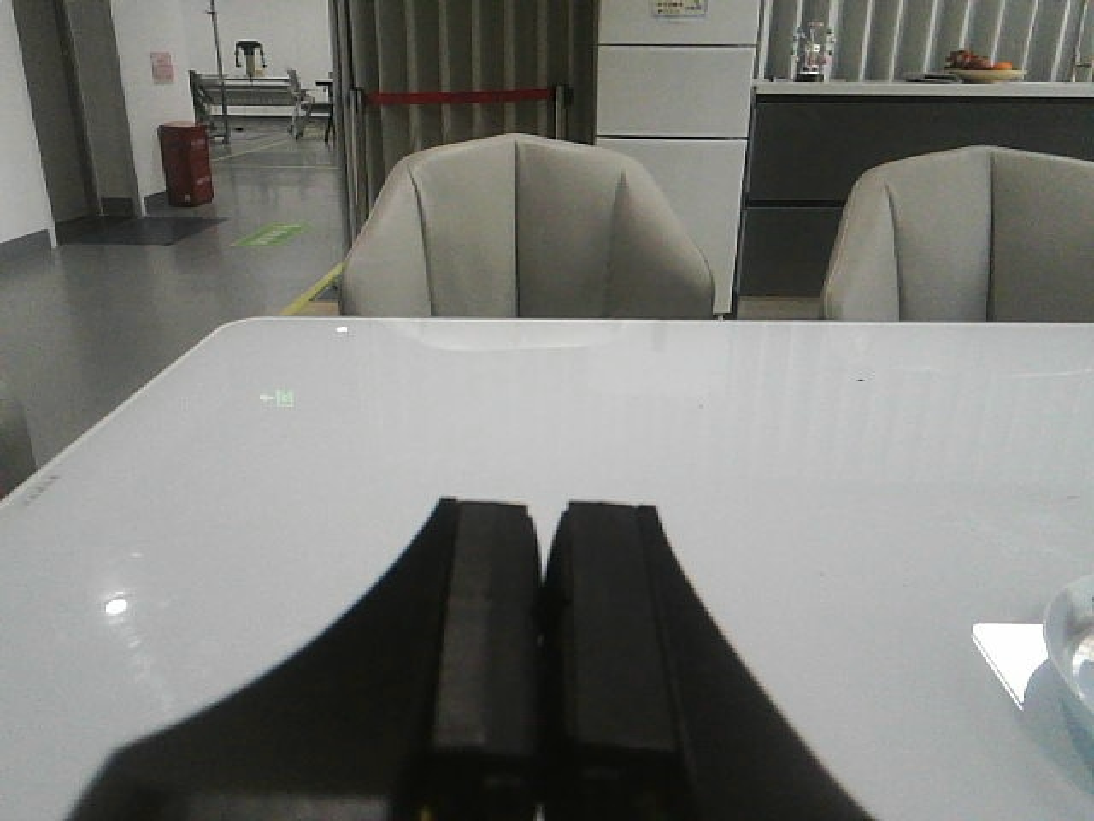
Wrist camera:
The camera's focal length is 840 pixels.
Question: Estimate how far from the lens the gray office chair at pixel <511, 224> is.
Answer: The gray office chair at pixel <511, 224> is at a depth of 119.7 centimetres.

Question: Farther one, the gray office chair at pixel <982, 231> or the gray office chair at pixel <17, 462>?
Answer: Given the gray office chair at pixel <982, 231> and the gray office chair at pixel <17, 462>, the farther one from the lens is the gray office chair at pixel <982, 231>.

